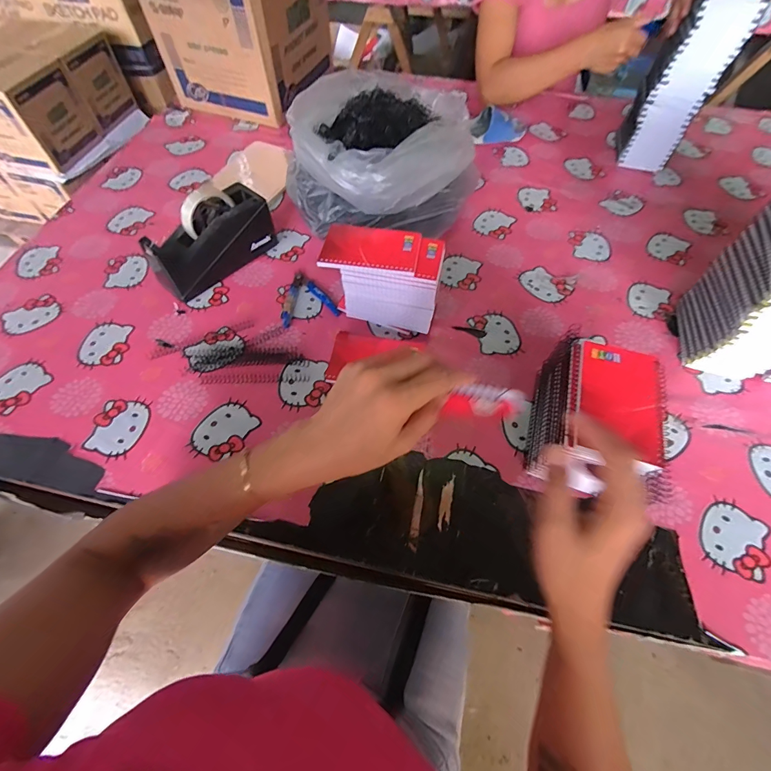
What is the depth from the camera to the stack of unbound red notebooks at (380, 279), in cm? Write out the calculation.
Edge pixels: (316, 262), (438, 286)
Physical span parallel to the image plane: about 18.4 cm
Apparent span = sqrt((438 - 316)^2 + (286 - 262)^2) = 124 px
Focal length: about 380 px
Distance from the camera = focal length * physical span / apparent span = 380 * 18.4 / 124 = 56.4 cm
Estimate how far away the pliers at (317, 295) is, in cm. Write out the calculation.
Edge pixels: (281, 311), (341, 311)
Physical span parallel to the image plane: about 9.7 cm
Apparent span = 341 - 281 = 60 px
Distance from the camera = focal length * physical span / apparent span = 380 * 9.7 / 60 = 61.4 cm
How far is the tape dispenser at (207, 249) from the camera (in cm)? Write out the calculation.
Edge pixels: (153, 272), (264, 199)
Physical span parallel to the image plane: about 21.4 cm
Apparent span = sqrt((264 - 153)^2 + (272 - 199)^2) = 133 px
Distance from the camera = focal length * physical span / apparent span = 380 * 21.4 / 133 = 61.1 cm
